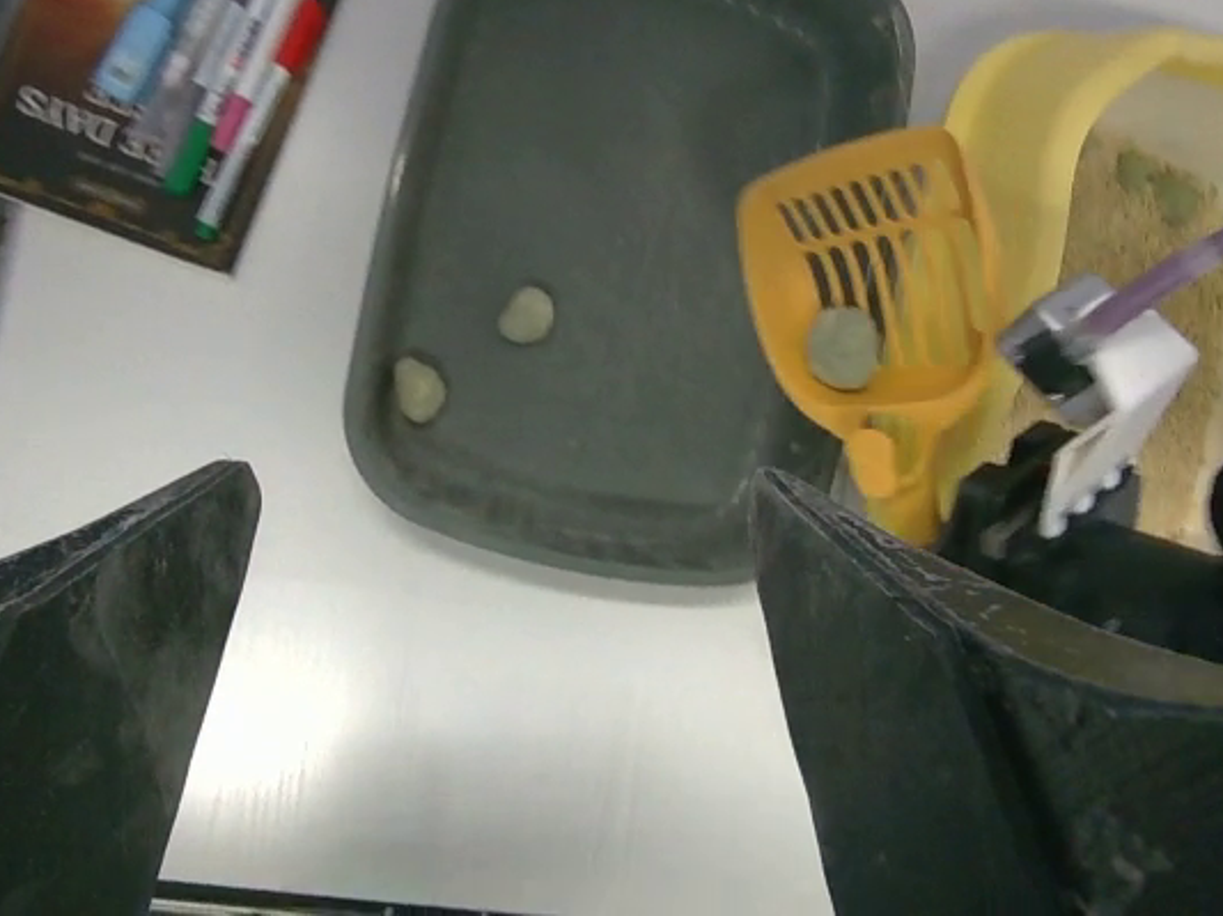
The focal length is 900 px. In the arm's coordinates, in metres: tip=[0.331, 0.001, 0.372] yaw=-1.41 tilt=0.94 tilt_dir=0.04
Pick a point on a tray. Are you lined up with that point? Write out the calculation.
Tray: pixel (645, 42)
Going straight down, the gripper lands at: (442, 446)
Error right in the picture ≈ 0.117 m
Error up in the picture ≈ 0.236 m
Picture right, in the arm's axes = (cos(yaw), sin(yaw)) = (cos(-1.41), sin(-1.41)) = (0.160, -0.987)
Picture up, in the arm's axes = (-sin(yaw), cos(yaw)) = (0.987, 0.160)
Move = error right × picture right + error up × picture up = 0.117 × (0.160, -0.987) + 0.236 × (0.987, 0.160) = (0.252, -0.078) m
Goal = tip + move = (0.331, 0.001) + (0.252, -0.078) = (0.583, -0.077) m
Distance to move = √(0.252² + (-0.078)²) = 0.264 m
Lined up (within 0.02 m)? 0.264 ≥ 0.02, so no
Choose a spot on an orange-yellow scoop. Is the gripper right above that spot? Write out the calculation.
Orange-yellow scoop: pixel (875, 226)
Going straight down, the gripper lands at: (442, 446)
Error right in the picture ≈ 0.166 m
Error up in the picture ≈ 0.091 m
Picture right, in the arm's axes = (cos(yaw), sin(yaw)) = (cos(-1.41), sin(-1.41)) = (0.160, -0.987)
Picture up, in the arm's axes = (-sin(yaw), cos(yaw)) = (0.987, 0.160)
Move = error right × picture right + error up × picture up = 0.166 × (0.160, -0.987) + 0.091 × (0.987, 0.160) = (0.116, -0.149) m
Goal = tip + move = (0.331, 0.001) + (0.116, -0.149) = (0.447, -0.148) m
Distance to move = √(0.116² + (-0.149)²) = 0.189 m
Lined up (within 0.02 m)? 0.189 ≥ 0.02, so no
